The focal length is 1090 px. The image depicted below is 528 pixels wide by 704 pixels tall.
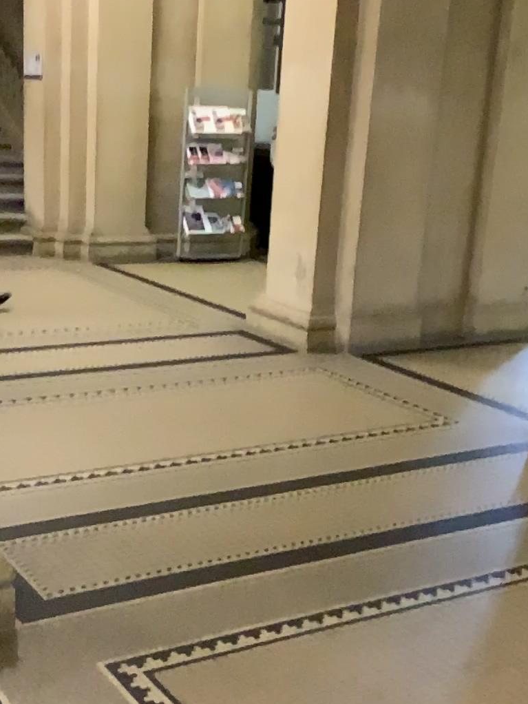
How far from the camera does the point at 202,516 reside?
4195mm

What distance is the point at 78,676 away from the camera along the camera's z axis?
298cm

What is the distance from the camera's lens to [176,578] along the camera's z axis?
12.0 ft

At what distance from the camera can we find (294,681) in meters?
3.06

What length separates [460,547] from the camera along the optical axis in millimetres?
4065

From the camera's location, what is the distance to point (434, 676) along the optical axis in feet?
10.3

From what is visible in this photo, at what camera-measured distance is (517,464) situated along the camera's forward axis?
4981mm
